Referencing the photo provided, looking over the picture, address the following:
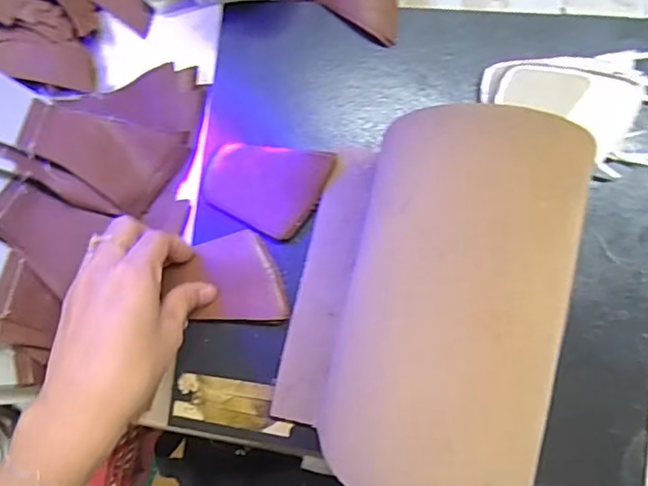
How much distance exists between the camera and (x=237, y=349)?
0.364 meters

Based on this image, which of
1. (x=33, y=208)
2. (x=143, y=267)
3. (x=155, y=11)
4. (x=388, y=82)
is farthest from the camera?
(x=155, y=11)

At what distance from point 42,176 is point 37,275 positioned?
0.210 feet

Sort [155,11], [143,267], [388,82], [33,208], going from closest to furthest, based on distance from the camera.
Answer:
[143,267]
[33,208]
[388,82]
[155,11]

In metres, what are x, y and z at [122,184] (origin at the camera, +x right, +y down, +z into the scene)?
(-0.139, -0.040, 0.367)

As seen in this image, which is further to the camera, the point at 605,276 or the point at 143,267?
the point at 605,276

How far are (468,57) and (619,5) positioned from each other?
0.371 feet

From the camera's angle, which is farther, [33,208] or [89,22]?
[89,22]

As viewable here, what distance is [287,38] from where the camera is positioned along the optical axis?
38.5 centimetres

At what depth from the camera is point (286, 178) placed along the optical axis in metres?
0.355

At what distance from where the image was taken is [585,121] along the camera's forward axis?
343 millimetres

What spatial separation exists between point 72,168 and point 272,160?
13.3 cm

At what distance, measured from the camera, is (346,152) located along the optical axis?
36.1 centimetres

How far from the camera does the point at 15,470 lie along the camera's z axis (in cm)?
25.1

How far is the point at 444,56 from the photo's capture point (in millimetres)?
376

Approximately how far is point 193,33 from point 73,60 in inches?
3.62

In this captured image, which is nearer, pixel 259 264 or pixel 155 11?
pixel 259 264

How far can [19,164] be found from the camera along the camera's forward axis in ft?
1.102

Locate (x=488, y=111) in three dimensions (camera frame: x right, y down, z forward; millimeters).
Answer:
(71, -57, 244)

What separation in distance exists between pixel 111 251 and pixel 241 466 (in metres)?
0.290

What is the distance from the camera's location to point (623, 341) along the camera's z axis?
350 mm

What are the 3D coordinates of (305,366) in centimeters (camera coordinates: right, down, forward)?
(-1.3, 8.2, 35.2)

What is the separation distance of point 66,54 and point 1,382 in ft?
0.781
